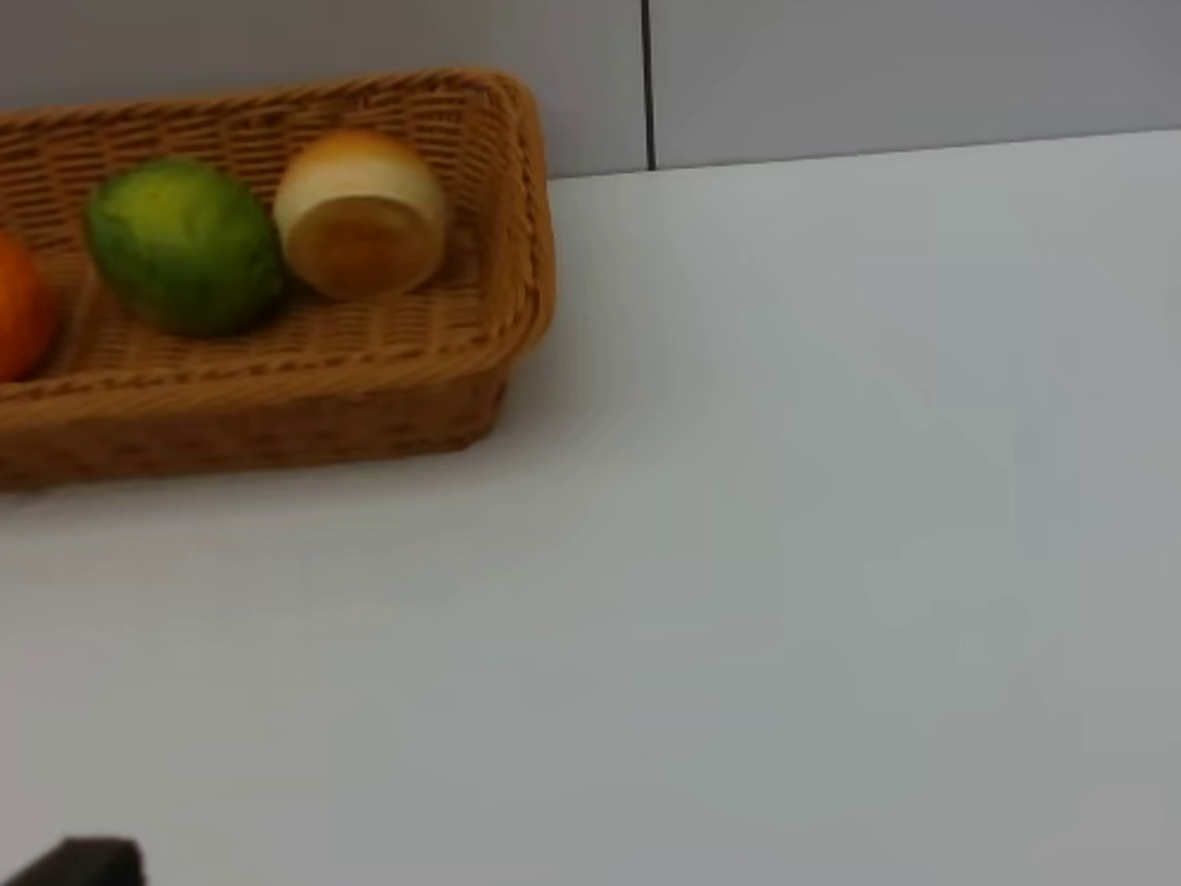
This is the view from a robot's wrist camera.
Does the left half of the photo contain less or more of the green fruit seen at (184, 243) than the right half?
more
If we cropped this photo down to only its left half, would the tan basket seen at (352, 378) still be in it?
yes
